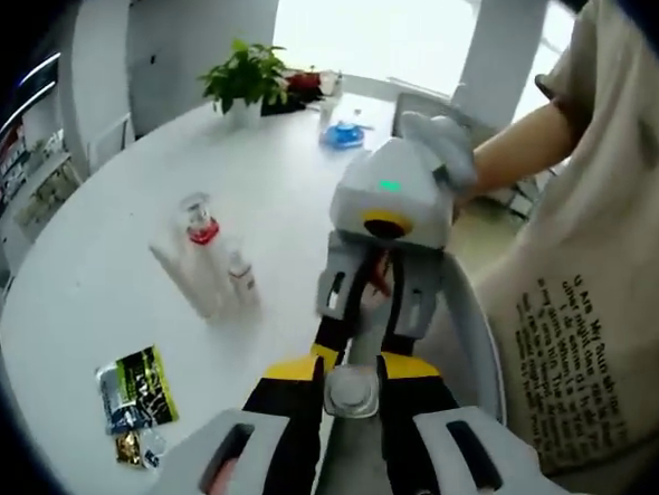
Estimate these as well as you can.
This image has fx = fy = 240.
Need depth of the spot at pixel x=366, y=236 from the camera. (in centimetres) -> 15.5
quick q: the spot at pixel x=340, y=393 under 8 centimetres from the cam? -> no
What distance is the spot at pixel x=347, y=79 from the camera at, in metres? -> 1.730
